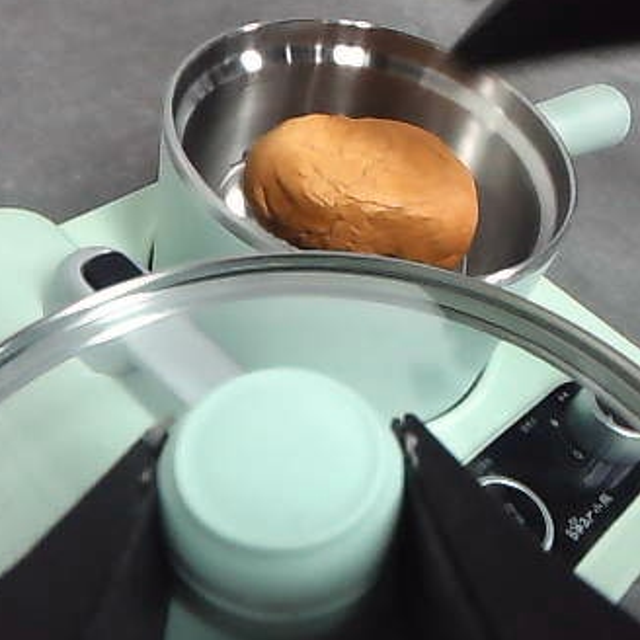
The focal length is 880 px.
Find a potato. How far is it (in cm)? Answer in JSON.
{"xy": [360, 190], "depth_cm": 32.3}
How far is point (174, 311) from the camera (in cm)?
18.8
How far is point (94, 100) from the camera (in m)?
0.545
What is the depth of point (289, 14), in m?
0.658
